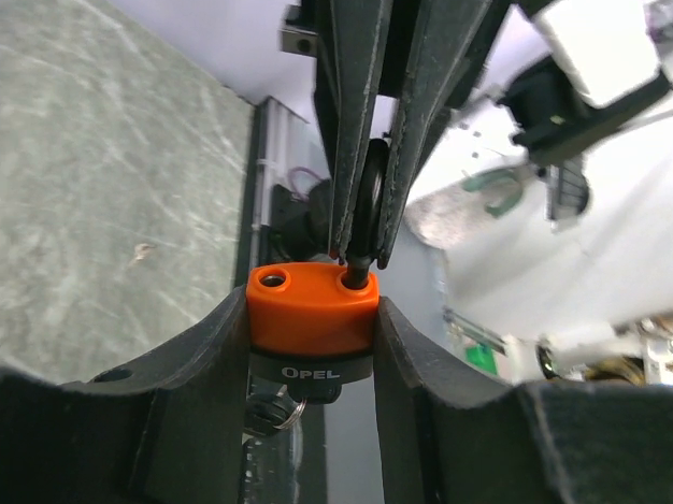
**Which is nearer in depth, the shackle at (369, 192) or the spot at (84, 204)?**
the shackle at (369, 192)

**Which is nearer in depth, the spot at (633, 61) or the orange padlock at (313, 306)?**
the orange padlock at (313, 306)

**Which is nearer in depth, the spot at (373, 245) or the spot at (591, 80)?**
the spot at (373, 245)

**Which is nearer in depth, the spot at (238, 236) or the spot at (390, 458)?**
the spot at (390, 458)

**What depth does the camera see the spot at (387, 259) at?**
approximately 12.7 centimetres

